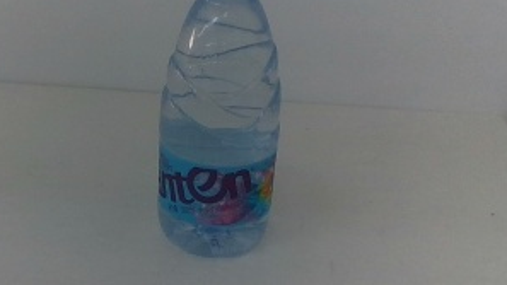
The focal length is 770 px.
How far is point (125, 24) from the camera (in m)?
0.62
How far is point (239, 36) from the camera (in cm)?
38.7
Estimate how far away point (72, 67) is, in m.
0.64
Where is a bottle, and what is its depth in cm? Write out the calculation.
Position in the image: (221, 96)
Edge pixels: (161, 99), (279, 103)
Size in pixels = √((279 − 161)² + (103 − 99)²) = 118 px
Physical size ≈ 6.2 cm
Depth = focal length × physical size ÷ size in pixels = 770 × 6.2 ÷ 118 = 40.5 cm
